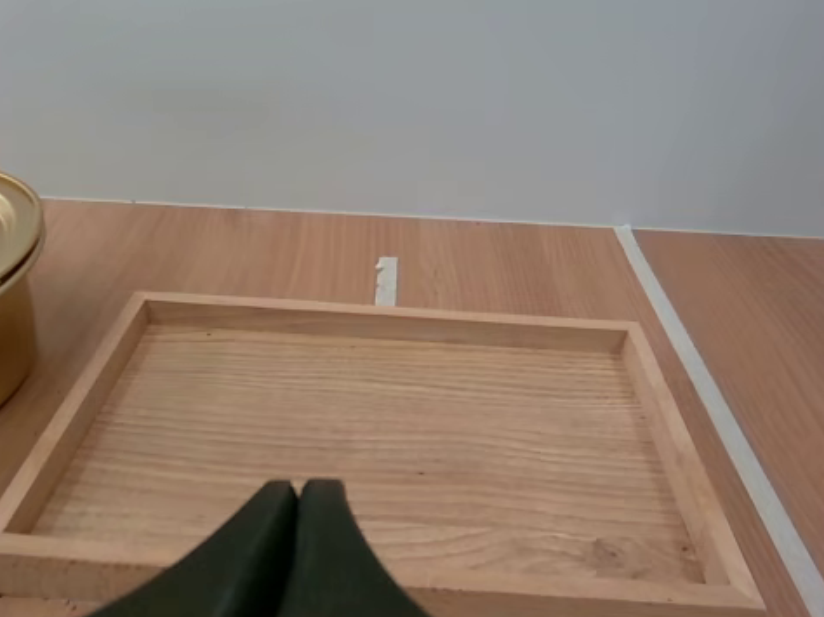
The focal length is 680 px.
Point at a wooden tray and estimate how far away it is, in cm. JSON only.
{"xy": [515, 457], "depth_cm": 28.6}
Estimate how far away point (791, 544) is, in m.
0.264
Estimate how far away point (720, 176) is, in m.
0.455
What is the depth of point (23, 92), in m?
0.443
